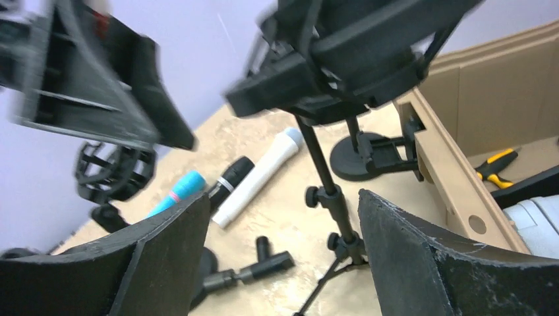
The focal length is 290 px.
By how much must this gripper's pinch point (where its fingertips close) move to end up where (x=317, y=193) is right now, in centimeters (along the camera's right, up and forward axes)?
(3.4, -0.4, 13.1)

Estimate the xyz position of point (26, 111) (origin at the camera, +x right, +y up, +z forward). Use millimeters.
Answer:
(-166, 32, 181)

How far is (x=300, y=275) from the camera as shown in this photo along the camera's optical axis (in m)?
0.392

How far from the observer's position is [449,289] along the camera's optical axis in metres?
0.066

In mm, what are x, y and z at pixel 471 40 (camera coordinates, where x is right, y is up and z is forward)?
(298, 194, 452)

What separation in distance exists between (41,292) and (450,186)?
233mm

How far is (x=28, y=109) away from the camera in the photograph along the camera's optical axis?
0.594 feet

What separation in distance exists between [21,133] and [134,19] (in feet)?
1.153

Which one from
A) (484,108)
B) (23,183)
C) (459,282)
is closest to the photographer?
(459,282)

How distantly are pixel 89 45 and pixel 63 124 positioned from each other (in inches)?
2.24

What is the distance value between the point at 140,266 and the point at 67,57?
187mm

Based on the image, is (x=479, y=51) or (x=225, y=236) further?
(x=225, y=236)

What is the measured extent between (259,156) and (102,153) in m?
0.298

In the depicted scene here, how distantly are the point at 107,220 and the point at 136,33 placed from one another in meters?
0.213

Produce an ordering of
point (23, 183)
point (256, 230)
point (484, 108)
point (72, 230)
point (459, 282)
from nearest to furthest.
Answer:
point (459, 282) < point (484, 108) < point (256, 230) < point (23, 183) < point (72, 230)

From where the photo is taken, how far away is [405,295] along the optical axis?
0.296 ft

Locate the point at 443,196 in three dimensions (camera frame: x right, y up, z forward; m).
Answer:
(0.123, -0.027, 0.220)

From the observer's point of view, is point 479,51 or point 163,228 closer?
point 163,228

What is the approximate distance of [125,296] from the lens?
0.225 feet

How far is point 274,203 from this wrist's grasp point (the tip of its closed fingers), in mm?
359

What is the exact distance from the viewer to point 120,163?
33.3cm

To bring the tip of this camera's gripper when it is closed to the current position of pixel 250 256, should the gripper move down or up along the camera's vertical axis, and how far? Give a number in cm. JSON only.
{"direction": "down", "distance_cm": 12.0}

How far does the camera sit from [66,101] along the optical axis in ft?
0.635

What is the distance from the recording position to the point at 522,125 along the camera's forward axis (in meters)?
0.373

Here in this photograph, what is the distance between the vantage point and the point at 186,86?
81.5 centimetres

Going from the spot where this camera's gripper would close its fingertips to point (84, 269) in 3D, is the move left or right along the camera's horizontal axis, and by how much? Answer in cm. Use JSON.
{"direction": "left", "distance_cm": 3.7}
